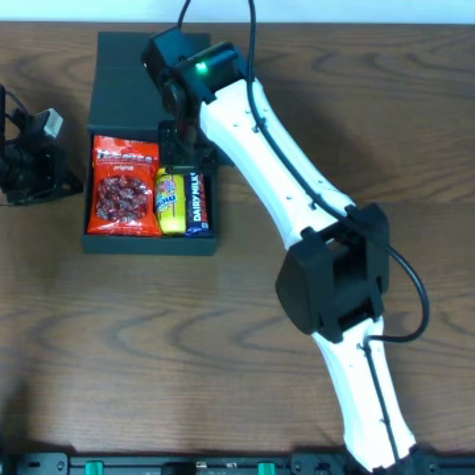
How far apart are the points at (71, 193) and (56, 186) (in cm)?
8.0
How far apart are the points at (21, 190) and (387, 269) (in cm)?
48.7
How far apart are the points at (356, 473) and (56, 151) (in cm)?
55.2
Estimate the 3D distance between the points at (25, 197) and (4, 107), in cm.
12.6
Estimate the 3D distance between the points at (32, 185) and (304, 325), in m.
0.421
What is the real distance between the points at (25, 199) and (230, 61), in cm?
37.6
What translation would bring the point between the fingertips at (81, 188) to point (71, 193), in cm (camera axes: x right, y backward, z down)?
-0.9, 3.1, 1.0
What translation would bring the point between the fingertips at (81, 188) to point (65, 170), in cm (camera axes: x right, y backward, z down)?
-1.8, 3.9, -2.2
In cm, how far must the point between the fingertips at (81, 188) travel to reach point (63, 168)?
5.4
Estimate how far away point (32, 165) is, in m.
0.810
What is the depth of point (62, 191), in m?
0.859
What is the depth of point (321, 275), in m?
0.528
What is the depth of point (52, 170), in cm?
81.6
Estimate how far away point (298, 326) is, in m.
0.607
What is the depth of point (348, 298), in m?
0.572
